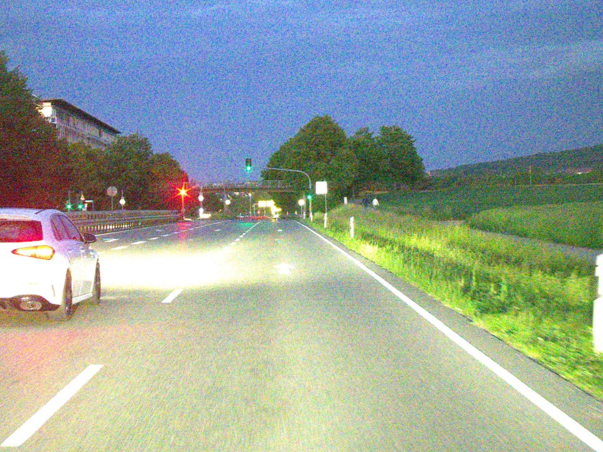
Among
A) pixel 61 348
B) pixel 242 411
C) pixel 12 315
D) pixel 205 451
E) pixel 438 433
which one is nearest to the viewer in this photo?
pixel 205 451

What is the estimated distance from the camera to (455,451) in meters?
8.29

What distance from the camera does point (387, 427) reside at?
916cm

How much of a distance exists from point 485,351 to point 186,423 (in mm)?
5154

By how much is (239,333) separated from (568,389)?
5249mm

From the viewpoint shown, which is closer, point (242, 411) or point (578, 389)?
point (242, 411)

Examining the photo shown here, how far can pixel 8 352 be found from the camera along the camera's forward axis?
527 inches

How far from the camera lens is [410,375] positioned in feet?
39.5

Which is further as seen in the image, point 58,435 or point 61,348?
point 61,348

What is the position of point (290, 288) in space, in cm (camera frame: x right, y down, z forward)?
(-19, 106, 2328)

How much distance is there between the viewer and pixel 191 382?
11.4m

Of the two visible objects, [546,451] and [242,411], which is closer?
[546,451]

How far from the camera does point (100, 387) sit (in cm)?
1102

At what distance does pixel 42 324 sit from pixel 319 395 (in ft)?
21.3

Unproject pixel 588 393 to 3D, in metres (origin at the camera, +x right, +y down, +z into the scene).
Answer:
(2.27, 1.32, 10.93)

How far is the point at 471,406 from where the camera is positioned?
10.2 m

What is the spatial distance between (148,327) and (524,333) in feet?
14.3

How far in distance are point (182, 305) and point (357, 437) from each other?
10922 millimetres

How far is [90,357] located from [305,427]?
437cm

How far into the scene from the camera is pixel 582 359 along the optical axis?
13443 millimetres

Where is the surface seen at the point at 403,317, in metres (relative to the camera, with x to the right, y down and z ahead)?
(1.32, 1.17, 17.79)

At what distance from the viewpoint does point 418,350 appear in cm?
1384

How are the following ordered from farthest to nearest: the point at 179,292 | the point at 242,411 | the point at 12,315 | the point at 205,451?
the point at 179,292, the point at 12,315, the point at 242,411, the point at 205,451
